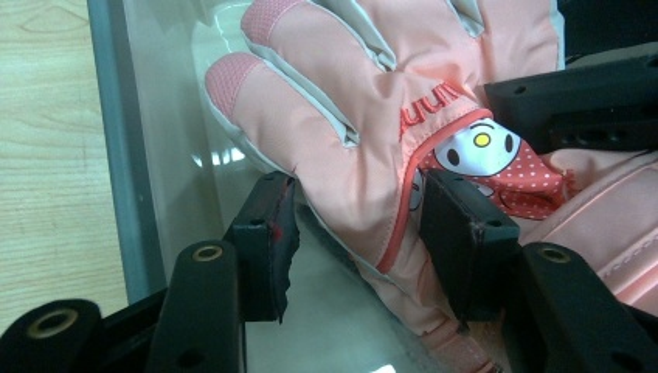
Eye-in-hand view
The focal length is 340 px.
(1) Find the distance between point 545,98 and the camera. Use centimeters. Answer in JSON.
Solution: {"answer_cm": 8.8}
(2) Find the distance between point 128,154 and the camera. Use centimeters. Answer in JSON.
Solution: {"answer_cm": 8.0}
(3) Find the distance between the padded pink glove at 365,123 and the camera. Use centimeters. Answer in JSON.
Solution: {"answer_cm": 8.5}
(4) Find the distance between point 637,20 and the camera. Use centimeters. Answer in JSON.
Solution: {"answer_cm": 10.4}
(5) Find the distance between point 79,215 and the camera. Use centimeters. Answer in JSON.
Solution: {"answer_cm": 15.4}
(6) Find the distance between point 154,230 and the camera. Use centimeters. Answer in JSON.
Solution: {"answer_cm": 8.4}
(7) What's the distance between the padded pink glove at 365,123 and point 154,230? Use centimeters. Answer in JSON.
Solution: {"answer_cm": 6.0}
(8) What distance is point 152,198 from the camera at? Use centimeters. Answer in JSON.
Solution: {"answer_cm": 8.7}
